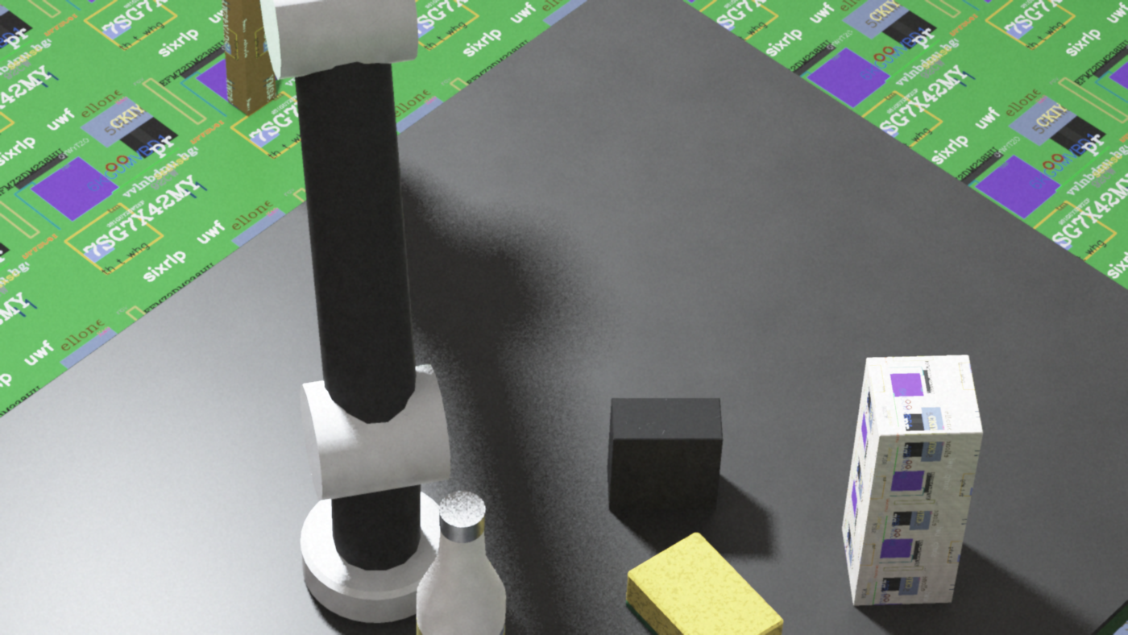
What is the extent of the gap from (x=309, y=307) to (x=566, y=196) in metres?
0.235

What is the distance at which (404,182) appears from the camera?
9.061ft

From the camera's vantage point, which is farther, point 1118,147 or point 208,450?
point 1118,147

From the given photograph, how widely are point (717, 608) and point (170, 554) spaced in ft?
1.317

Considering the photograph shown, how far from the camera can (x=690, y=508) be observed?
8.345 ft

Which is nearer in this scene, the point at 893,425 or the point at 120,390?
the point at 893,425

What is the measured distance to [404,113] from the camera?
13.558 feet

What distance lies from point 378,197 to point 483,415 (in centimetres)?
37.0

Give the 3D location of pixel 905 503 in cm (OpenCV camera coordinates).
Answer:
(23.8, 13.0, 240.5)

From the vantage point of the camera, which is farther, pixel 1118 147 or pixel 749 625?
pixel 1118 147

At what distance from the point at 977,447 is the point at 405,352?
0.398 meters

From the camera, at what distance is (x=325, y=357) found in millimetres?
2344

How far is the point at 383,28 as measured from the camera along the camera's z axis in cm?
219.9

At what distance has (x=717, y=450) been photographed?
249.4cm

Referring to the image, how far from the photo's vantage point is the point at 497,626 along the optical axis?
231.2 cm

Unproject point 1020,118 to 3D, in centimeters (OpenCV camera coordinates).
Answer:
(55.1, -24.1, 415.8)

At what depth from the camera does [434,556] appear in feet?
8.090
